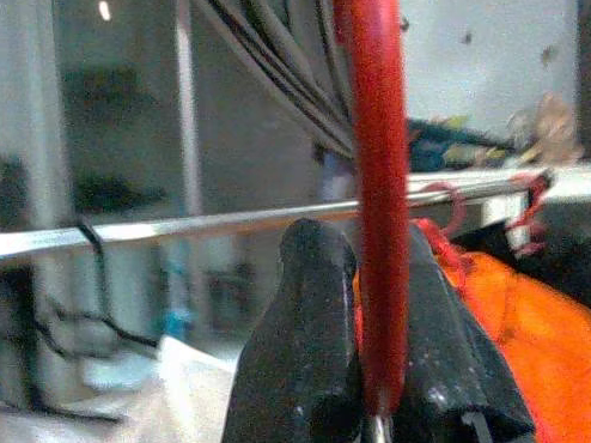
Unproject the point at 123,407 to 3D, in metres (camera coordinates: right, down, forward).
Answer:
(-0.150, 0.163, 0.437)

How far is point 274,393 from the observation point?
0.200 ft

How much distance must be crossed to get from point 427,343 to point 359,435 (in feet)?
0.048

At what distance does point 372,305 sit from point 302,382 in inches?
0.50

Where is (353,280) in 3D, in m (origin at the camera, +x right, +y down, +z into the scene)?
(0.009, 0.009, 0.077)

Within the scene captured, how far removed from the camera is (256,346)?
0.232ft

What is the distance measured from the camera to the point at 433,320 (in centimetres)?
6.6

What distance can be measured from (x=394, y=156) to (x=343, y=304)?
0.080 ft

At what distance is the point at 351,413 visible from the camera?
2.32 inches

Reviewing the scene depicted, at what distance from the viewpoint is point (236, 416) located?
0.063 m

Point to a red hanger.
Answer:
[367, 149]

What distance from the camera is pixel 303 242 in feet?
0.282

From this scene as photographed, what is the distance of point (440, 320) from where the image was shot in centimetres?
6.6

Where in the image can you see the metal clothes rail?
(171, 225)

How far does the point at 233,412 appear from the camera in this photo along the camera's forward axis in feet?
0.210
